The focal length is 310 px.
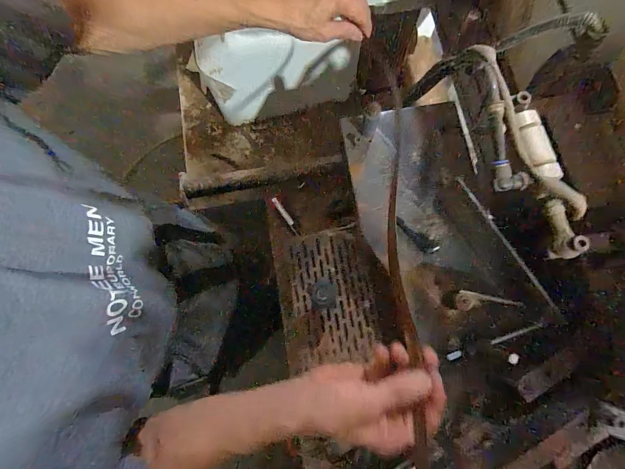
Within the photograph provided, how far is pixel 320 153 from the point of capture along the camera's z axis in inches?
31.88

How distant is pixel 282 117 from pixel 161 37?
47.5 cm

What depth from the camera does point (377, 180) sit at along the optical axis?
460mm

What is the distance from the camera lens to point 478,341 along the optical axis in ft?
1.324

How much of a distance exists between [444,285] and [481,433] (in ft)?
0.595

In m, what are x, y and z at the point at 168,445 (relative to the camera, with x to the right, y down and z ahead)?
(-0.147, 0.215, 0.314)

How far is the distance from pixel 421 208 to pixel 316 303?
22.0 cm

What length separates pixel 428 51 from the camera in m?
0.861

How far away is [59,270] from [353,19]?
1.386 feet

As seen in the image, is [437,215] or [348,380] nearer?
[348,380]

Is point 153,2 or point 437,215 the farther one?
point 437,215

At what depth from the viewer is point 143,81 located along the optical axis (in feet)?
4.627

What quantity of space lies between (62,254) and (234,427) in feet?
0.746

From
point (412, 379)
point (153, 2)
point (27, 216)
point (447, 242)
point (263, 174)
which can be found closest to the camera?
point (27, 216)

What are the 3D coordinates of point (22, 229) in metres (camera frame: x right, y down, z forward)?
(-0.203, -0.004, 0.215)

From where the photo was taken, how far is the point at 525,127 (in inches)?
13.27

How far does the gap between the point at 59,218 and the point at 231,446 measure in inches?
10.41

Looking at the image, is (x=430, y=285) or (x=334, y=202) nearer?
(x=430, y=285)

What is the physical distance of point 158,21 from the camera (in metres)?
0.362

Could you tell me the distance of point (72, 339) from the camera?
0.231 m

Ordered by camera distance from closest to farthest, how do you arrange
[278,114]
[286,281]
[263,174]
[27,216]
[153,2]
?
1. [27,216]
2. [153,2]
3. [286,281]
4. [263,174]
5. [278,114]

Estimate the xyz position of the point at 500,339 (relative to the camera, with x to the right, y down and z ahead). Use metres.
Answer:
(0.241, 0.134, 0.394)

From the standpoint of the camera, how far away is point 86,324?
0.245 metres
